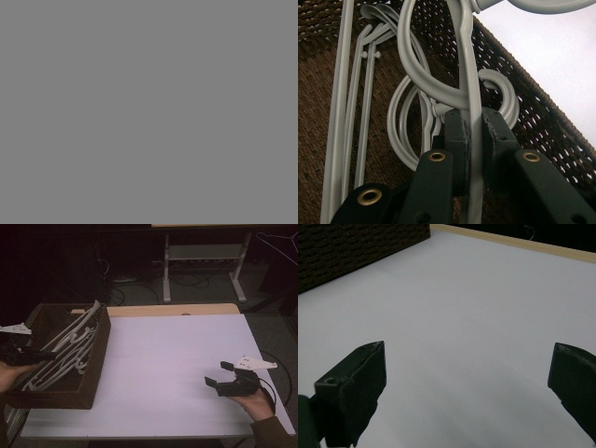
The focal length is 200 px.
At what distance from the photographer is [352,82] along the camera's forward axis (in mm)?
280

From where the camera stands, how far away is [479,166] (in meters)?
0.090

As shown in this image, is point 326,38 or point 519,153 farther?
point 326,38

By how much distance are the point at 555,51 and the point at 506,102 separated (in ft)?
0.802

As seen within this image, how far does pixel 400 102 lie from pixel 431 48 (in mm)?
97

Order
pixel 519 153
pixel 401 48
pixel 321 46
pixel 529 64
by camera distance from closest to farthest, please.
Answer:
pixel 519 153 → pixel 401 48 → pixel 321 46 → pixel 529 64

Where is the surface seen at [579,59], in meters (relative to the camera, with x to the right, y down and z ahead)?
(0.244, -0.097, 0.361)

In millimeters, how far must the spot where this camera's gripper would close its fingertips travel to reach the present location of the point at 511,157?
43

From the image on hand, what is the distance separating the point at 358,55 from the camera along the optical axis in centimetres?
29.6

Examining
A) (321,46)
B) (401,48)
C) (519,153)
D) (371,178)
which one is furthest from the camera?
(321,46)

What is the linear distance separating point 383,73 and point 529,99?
0.680 feet

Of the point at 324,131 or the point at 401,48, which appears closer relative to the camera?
the point at 401,48

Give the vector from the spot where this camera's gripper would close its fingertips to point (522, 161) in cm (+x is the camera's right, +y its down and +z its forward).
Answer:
(1.3, 0.9, -4.5)

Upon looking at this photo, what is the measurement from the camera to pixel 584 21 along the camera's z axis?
1.324ft

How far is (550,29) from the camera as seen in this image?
38.4 centimetres

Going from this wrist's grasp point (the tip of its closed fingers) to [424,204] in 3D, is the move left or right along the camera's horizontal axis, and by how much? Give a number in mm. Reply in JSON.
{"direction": "left", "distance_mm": 19}

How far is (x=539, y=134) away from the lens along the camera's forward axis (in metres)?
0.195

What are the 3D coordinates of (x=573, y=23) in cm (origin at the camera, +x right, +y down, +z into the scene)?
(25.5, -17.8, 39.7)

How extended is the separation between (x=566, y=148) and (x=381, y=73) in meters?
0.251

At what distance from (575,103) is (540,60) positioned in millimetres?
93

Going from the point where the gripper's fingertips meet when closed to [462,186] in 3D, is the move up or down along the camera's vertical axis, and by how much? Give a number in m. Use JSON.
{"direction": "down", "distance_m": 0.021}

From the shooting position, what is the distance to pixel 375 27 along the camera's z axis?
0.327 metres

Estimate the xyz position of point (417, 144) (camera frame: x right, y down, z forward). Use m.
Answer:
(-0.037, 0.041, 0.259)

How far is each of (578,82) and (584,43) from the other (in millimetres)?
98

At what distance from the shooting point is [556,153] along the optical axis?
186 mm

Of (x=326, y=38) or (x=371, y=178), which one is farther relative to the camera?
(x=326, y=38)

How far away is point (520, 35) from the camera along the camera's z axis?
37.0cm
